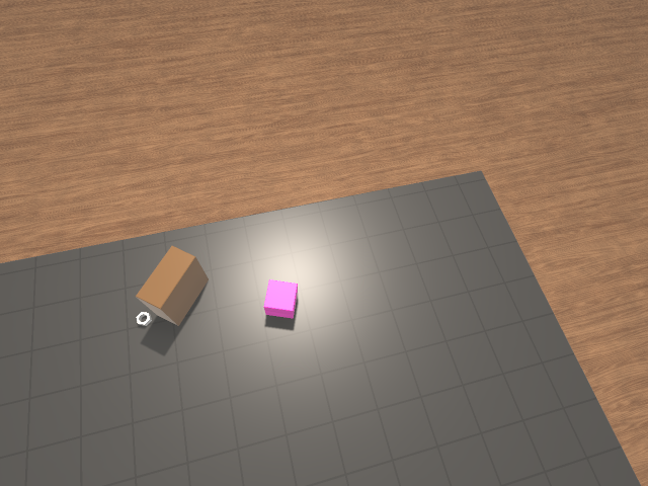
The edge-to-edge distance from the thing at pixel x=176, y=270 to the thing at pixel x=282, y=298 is 9 cm.
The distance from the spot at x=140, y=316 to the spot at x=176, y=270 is 11 cm.
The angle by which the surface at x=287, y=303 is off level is 0°.
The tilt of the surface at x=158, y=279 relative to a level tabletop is 0°.
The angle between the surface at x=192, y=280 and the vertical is 0°.
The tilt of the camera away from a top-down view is 26°.
